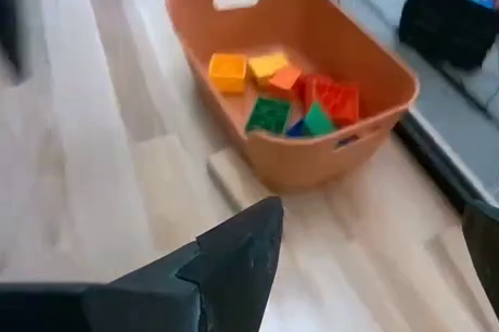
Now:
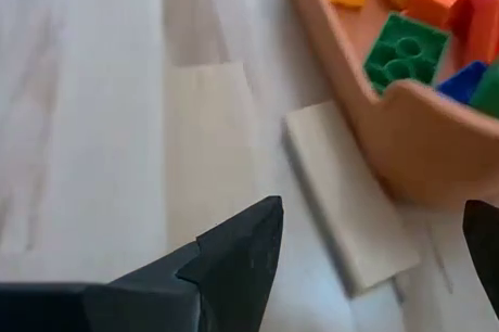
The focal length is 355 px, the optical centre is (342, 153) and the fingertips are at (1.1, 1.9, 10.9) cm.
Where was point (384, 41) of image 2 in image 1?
[256, 111]
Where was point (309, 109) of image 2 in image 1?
[220, 152]
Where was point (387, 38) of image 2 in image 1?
[258, 109]
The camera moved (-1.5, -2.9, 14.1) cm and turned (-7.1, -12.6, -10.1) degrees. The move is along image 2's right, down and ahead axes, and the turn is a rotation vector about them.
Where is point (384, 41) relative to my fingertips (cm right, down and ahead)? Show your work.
Same point in image 1: (256, 111)
Lens distortion: small
With the camera's turn undone = (256, 111) rotated by (7.1, 12.6, 10.1) degrees = (347, 60)
Shift in x = 347 - 384 = -37 px
Pixels from centre = 347 - 342 = 5 px
Depth = (focal length × move right - pixels from centre × move ahead) / shift = (355 × (-1.5) - 5 × 14.1) / (-37) = (-532.5 - 70.5) / (-37) = -603 / (-37) = 16.3 cm
Right of the camera = (x - centre x) × depth / focal length = (384 - 342) × 16.3 / 355 = 1.9 cm
Down from the camera = (y - centre y) × depth / focal length = (41 - 153) × 16.3 / 355 = -5.1 cm
Offset = (right, down, depth) - fingertips = (1.9, -5.1, 16.3) - (1.1, 1.9, 10.9) = (0.8, -7.0, 5.4) cm
Would closing now pinch that exact spot? no
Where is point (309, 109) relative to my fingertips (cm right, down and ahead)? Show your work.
Same point in image 1: (220, 152)
Lens distortion: small, but the point shifts too little to triangulate reliably
Depth by eye ≈ 15.1 cm
Right of the camera = (x - centre x) × depth / focal length = (309 - 342) × 15.1 / 355 = -1.4 cm
Down from the camera = (y - centre y) × depth / focal length = (109 - 153) × 15.1 / 355 = -1.9 cm
Offset = (right, down, depth) - fingertips = (-1.4, -1.9, 15.1) - (1.1, 1.9, 10.9) = (-2.5, -3.8, 4.2) cm
Would closing now pinch that exact spot? no
